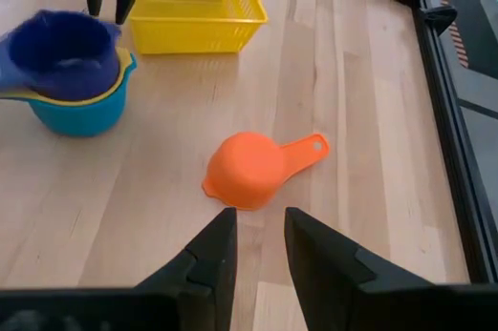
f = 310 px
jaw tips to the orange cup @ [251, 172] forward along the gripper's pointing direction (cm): 15.8
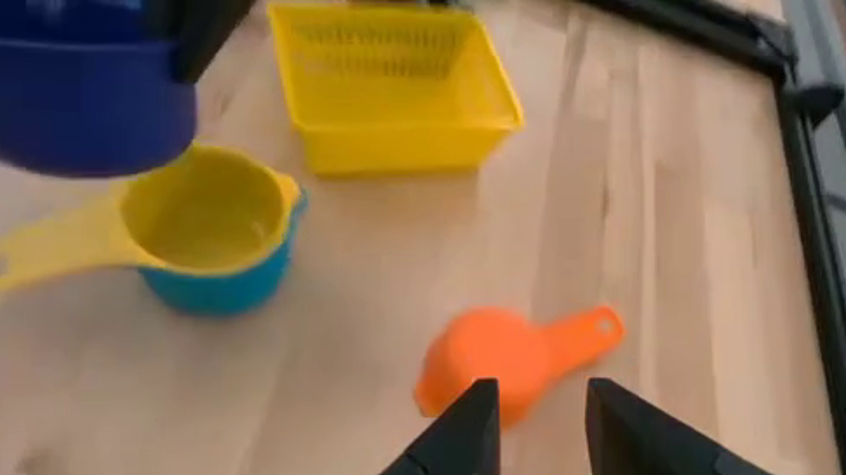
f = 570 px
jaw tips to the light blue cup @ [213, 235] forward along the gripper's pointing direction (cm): 22.9
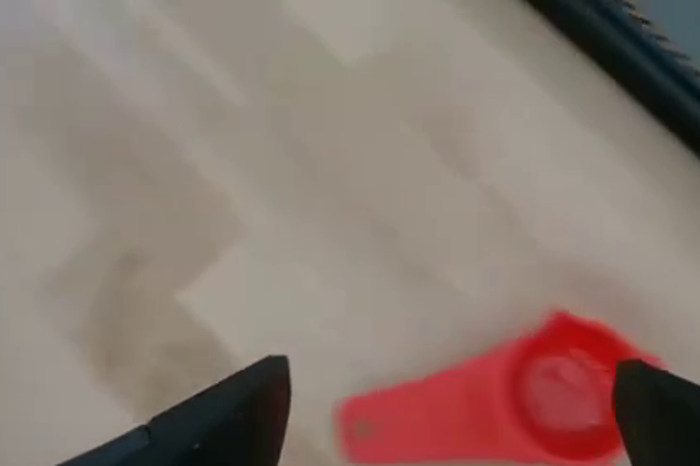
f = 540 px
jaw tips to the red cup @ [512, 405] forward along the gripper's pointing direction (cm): 9.7
